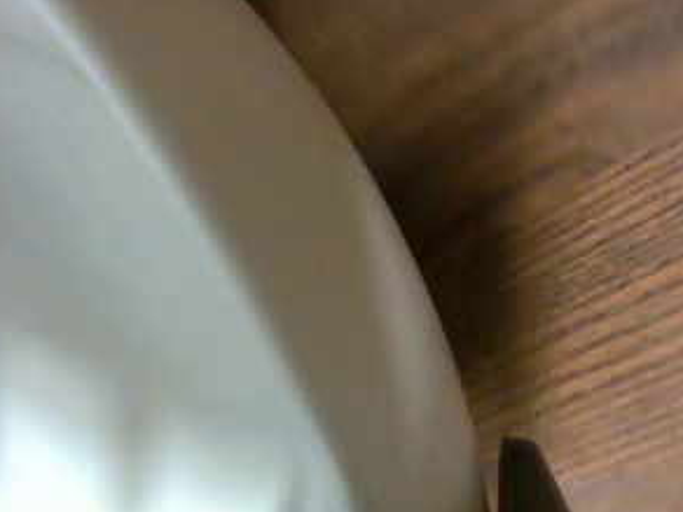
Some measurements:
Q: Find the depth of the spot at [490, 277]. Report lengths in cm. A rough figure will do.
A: That's 11 centimeters.
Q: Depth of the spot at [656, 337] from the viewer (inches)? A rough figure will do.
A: Roughly 4 inches.
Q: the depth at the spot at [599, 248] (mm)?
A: The camera is 101 millimeters from the spot at [599, 248].
